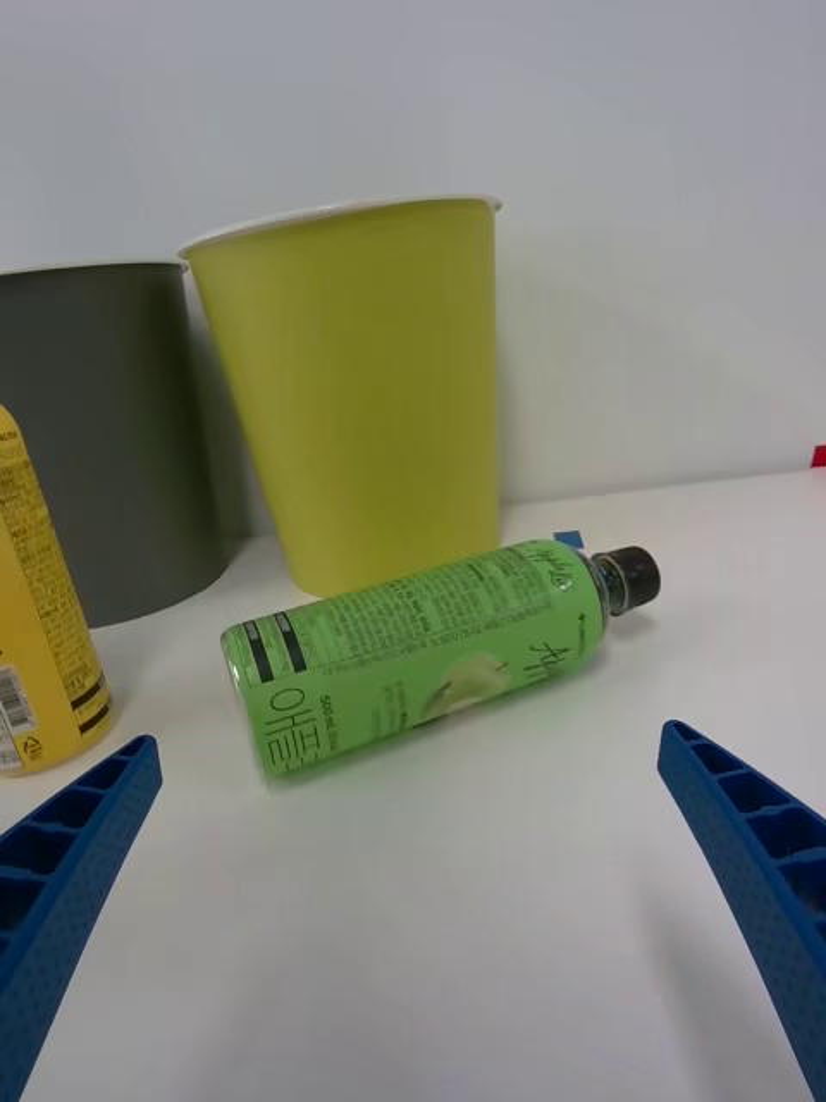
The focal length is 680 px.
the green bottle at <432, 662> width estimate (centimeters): 6.0
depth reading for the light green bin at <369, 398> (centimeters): 39.1
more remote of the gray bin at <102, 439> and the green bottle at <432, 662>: gray bin
